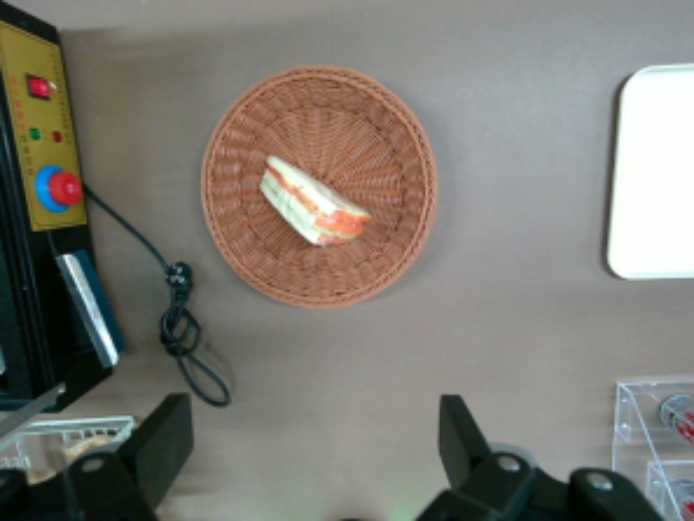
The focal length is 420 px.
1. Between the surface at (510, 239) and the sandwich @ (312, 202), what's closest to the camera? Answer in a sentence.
The sandwich @ (312, 202) sits closer.
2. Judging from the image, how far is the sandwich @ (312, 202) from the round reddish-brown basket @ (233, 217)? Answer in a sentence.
My estimate is 5.8 inches.
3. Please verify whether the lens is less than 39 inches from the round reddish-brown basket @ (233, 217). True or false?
true
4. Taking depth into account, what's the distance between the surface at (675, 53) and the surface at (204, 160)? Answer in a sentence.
It's about 23.3 inches.
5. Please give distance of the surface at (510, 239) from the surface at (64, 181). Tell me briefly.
Around 22.9 inches, point to point.
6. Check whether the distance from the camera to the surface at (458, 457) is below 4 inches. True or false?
false
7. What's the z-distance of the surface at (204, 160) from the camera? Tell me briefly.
About 20.5 inches.
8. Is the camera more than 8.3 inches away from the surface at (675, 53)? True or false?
true
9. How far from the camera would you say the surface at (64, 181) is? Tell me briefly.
About 20.6 inches from the camera.
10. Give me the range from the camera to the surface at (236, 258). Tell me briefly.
21.4 inches or so.
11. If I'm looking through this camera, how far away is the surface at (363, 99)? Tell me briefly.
About 19.9 inches from the camera.
